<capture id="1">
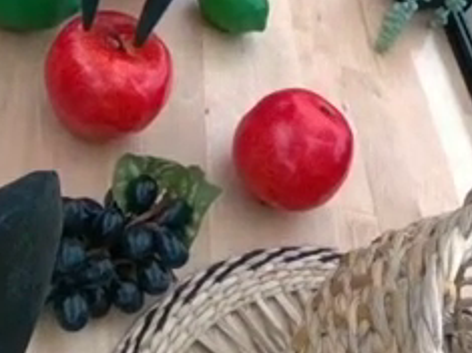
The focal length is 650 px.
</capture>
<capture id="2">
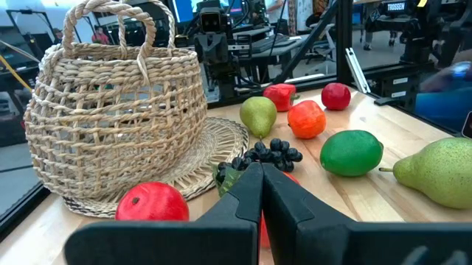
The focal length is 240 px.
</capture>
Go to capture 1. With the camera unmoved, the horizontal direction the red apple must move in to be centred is right.
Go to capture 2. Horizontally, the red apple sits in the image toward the right.
